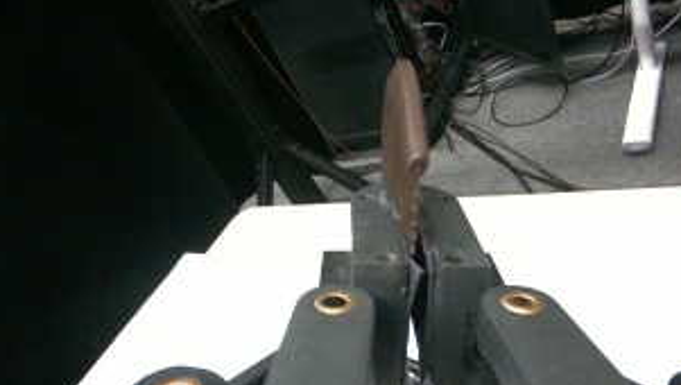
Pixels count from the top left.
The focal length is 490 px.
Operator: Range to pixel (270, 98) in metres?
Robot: ~1.51 meters
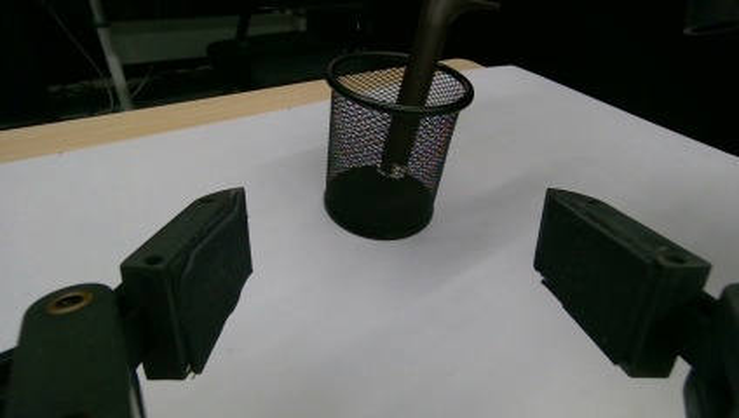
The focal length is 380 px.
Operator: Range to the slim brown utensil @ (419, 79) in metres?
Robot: ~0.20 meters
